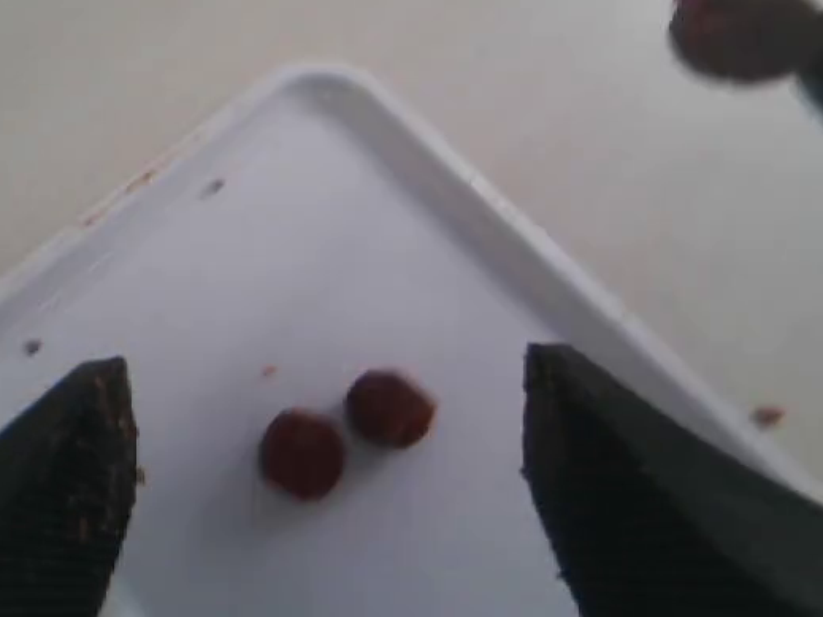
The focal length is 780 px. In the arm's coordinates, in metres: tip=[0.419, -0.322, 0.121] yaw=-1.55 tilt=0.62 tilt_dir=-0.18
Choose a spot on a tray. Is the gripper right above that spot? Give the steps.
Tray: pixel (311, 243)
Spot straight below the gripper: (257, 401)
Gap right in the picture: about 0.018 m
Gap up in the picture: about 0.054 m
Picture right, in the arm's axes = (cos(yaw), sin(yaw)) = (cos(-1.55), sin(-1.55)) = (0.021, -1.000)
Picture up, in the arm's axes = (-sin(yaw), cos(yaw)) = (1.000, 0.021)
Move = gap right * picture right + gap up * picture up = 0.018 * (0.021, -1.000) + 0.054 * (1.000, 0.021) = (0.054, -0.017) m
Target = tip + move = (0.419, -0.322) + (0.054, -0.017) = (0.473, -0.339) m
Distance to move = sqrt(0.054^2 + (-0.017)^2) = 0.057 m
Lined up (within 0.02 m)? 0.057 >= 0.02, so no
